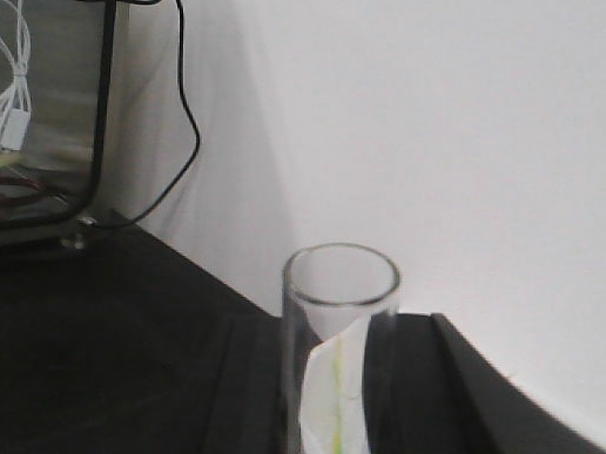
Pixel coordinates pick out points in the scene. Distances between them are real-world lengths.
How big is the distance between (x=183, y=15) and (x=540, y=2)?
2.046 feet

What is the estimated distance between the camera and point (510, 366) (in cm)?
64.7

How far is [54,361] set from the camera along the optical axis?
2.446 ft

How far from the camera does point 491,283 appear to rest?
65.5 cm

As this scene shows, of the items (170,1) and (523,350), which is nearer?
(523,350)

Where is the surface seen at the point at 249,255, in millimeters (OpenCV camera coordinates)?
(-85, 45, 936)

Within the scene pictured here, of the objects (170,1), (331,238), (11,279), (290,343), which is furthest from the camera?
(170,1)

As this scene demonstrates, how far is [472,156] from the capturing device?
0.658 meters

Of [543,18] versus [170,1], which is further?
[170,1]

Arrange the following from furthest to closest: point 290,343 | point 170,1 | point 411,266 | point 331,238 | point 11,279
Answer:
point 170,1 → point 11,279 → point 331,238 → point 411,266 → point 290,343

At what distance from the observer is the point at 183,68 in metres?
1.013

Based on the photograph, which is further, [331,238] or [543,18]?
[331,238]

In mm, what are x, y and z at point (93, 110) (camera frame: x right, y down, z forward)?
(-337, -188, 951)

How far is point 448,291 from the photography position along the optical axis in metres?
0.694

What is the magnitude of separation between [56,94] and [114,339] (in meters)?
0.393

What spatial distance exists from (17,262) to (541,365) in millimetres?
813

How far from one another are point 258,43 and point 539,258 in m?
0.526

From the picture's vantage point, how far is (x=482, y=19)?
637 millimetres

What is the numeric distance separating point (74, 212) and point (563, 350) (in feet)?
2.505

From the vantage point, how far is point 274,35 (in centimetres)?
86.3

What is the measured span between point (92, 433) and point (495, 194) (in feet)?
1.659

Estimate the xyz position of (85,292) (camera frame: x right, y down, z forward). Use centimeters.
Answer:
(-33.9, 10.2, 93.7)

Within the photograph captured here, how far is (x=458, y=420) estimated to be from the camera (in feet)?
0.277
